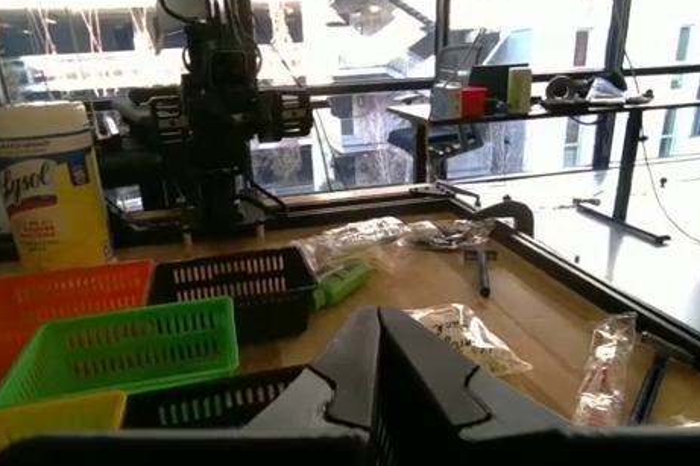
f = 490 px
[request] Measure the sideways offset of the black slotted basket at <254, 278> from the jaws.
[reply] 100 millimeters left.
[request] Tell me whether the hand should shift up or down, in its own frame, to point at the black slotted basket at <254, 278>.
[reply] Down.
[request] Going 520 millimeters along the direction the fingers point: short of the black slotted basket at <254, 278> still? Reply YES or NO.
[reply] NO
